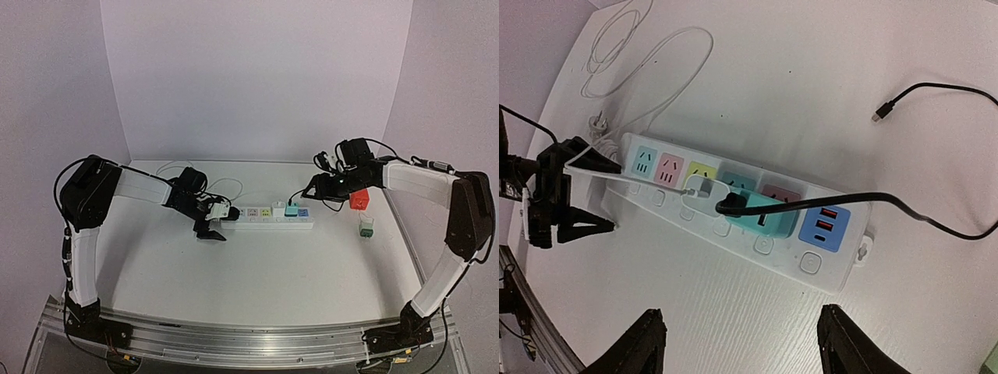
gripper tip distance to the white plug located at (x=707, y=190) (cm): 12.1
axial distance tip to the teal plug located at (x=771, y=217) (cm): 8.5
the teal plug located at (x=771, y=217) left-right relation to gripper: right
